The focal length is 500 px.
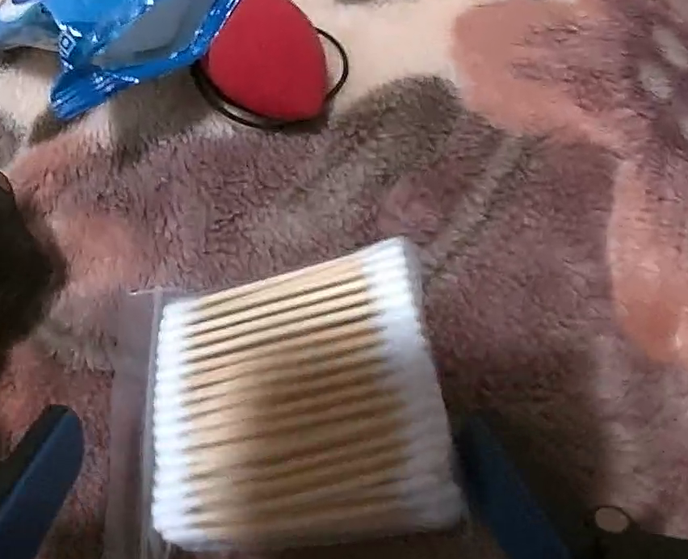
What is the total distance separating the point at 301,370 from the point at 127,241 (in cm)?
8.4

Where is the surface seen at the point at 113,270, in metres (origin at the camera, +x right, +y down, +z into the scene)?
(-0.077, -0.003, 0.153)

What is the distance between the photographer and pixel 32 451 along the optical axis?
79 mm

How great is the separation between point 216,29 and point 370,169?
0.065 meters

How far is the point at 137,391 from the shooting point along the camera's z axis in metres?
0.139

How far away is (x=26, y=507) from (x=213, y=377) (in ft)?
0.173

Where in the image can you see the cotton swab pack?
(300,397)

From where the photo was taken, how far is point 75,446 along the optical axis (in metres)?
0.096

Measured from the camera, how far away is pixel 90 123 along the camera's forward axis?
0.538 ft

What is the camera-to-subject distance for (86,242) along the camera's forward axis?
15.6cm

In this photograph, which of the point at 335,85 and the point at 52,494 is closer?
the point at 52,494

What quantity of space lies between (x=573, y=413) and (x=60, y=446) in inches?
4.85

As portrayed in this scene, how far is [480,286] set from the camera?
13.5 cm

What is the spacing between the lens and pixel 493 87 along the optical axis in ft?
0.494

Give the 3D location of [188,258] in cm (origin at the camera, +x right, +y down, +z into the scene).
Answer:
(-4.9, -0.7, 15.2)

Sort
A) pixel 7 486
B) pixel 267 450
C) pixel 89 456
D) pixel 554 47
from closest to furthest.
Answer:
pixel 7 486
pixel 267 450
pixel 89 456
pixel 554 47

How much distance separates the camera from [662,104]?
0.455 feet

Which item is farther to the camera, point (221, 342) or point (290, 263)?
point (290, 263)
